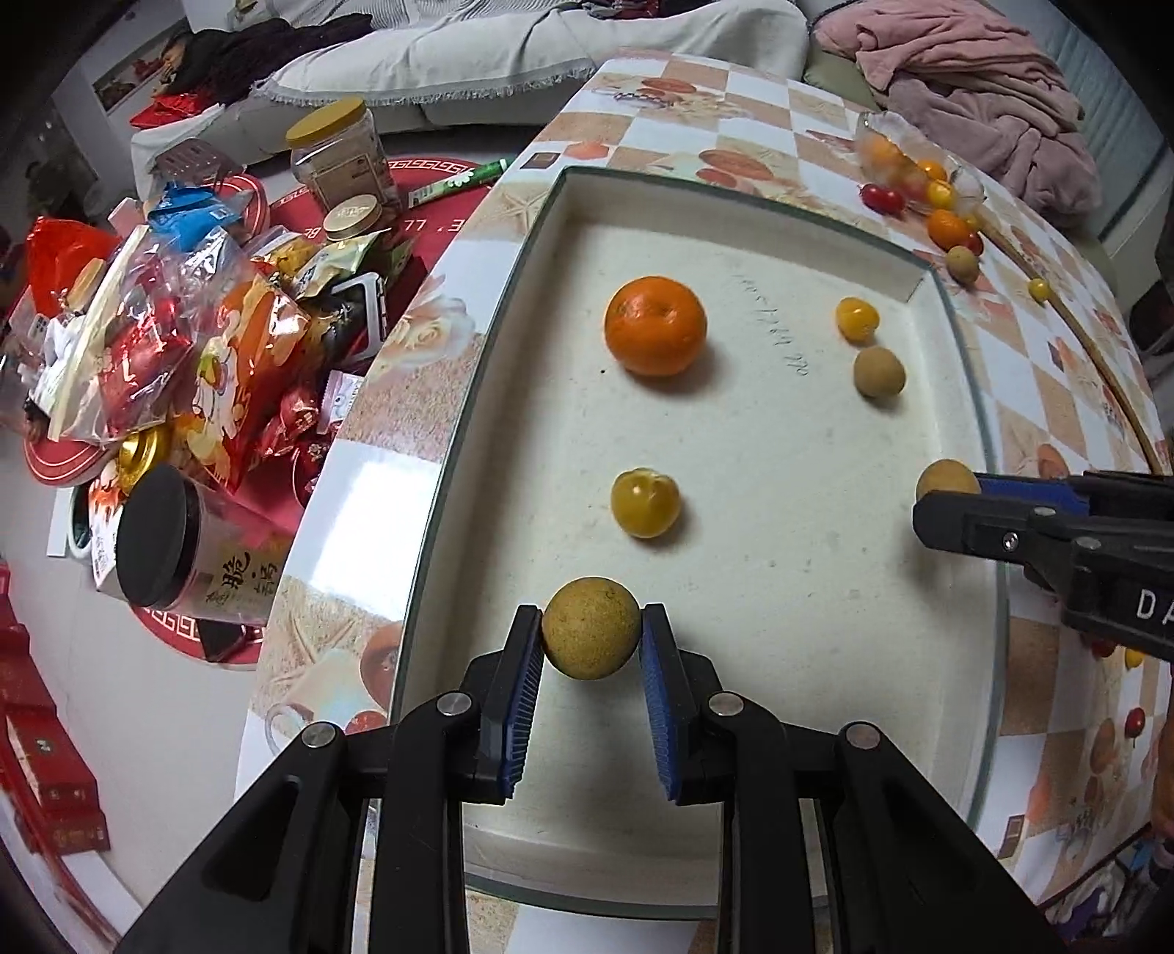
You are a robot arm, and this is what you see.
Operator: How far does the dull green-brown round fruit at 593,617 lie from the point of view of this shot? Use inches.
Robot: 4.2 in.
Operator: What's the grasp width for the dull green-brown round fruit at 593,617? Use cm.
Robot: 2.5 cm.
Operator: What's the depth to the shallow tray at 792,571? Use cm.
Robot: 15.2 cm.
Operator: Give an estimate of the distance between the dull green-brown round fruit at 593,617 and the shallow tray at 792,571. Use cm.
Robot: 8.6 cm.
